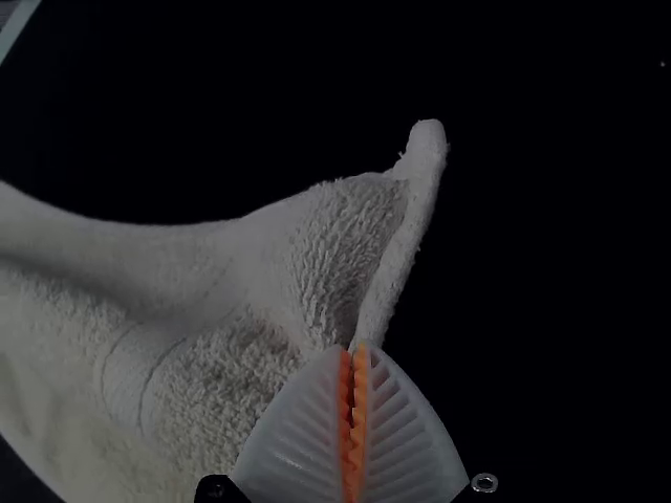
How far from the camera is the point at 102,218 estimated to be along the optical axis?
0.328 m

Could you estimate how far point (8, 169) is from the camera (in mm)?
434

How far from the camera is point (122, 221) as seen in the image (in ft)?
1.037

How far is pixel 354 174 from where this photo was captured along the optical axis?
0.251m

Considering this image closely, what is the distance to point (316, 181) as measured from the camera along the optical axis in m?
0.259
